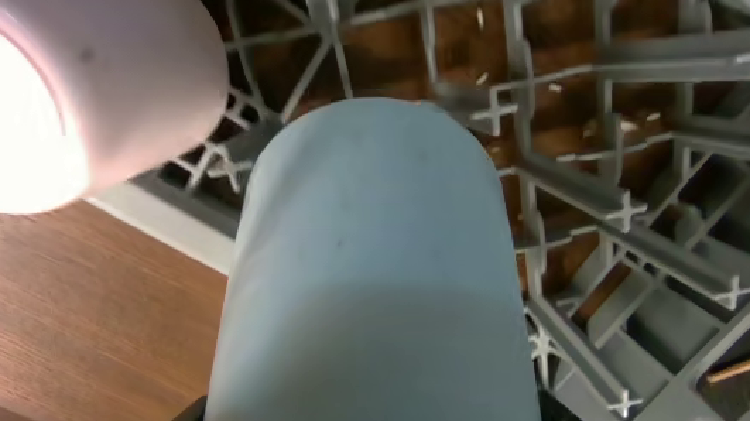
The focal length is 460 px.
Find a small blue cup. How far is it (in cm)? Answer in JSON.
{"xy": [369, 283], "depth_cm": 7.8}
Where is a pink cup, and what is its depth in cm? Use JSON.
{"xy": [51, 98], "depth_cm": 10.4}
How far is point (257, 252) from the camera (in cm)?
9.0
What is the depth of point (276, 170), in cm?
10.0
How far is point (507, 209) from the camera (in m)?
0.23
